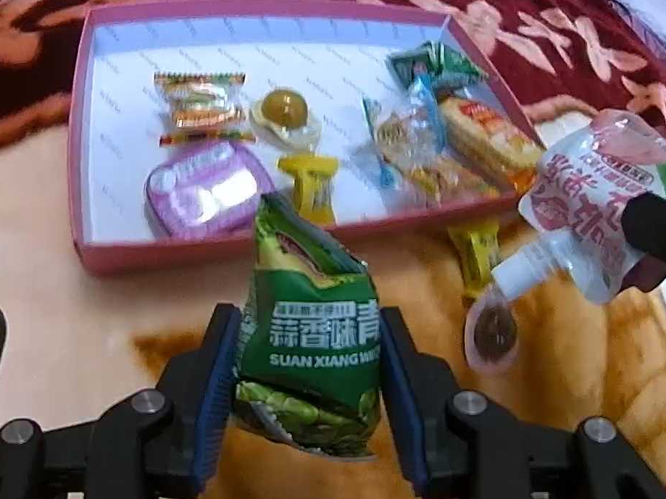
Q1. The arm must reach the green pea packet at [307, 341], starting from the purple pack at [206, 190]; which direction across the image is that, left or right?
A1. Right.

Q2. Making a collage where they overlap and the real depth order is kept, which of the green pea packet at [307, 341] or the yellow candy at [311, 171] goes behind?
A2. The yellow candy.

Q3. If this photo were mirrored horizontally, which would appear on the left, the green pea packet at [307, 341] or the purple pack at [206, 190]?
A3. The green pea packet.

